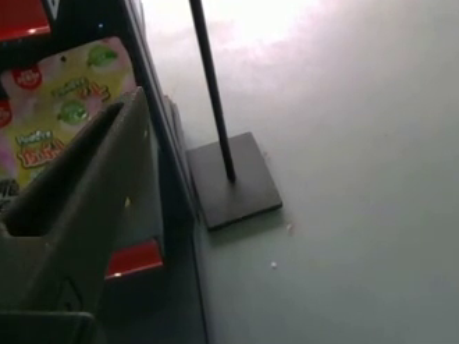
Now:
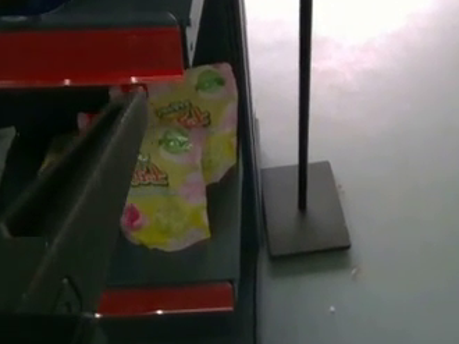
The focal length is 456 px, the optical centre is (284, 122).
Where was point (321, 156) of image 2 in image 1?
[243, 129]
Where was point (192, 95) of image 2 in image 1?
[86, 71]
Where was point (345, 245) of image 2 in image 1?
[277, 204]
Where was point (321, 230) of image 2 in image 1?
[251, 194]
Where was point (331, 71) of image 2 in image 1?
[242, 49]
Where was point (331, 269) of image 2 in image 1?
[267, 229]
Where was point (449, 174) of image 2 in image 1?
[364, 125]
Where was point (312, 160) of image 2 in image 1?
[232, 134]
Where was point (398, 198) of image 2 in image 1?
[321, 154]
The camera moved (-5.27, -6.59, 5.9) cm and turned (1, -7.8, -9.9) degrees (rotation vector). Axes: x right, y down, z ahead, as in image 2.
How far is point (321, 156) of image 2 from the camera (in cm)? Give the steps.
Match in image 1: (243, 129)
Lens distortion: small
Without the rotation = (243, 129) rotated by (-1, 7.8, 9.9) degrees = (304, 135)
Parallax in y = 135 - 156 = -21 px
Pixels from centre = 135 - 122 = 13 px
Depth = (focal length * move down - pixels from centre * move ahead) / parallax = (456 * (-6.59) - 13 * 5.9) / (-21) = (-3005.04 - 76.7) / (-21) = -3081.74 / (-21) = 146.7 cm
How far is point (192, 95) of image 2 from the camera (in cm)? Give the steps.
Match in image 1: (86, 71)
Lens distortion: small
Without the rotation = (86, 71) rotated by (-1, 7.8, 9.9) degrees = (166, 55)
Parallax in y = 55 - 95 = -40 px
Pixels from centre = 55 - 122 = -67 px
Depth = (focal length * move down - pixels from centre * move ahead) / parallax = (456 * (-6.59) - (-67) * 5.9) / (-40) = (-3005.04 - (-395.3)) / (-40) = -2609.74 / (-40) = 65.2 cm
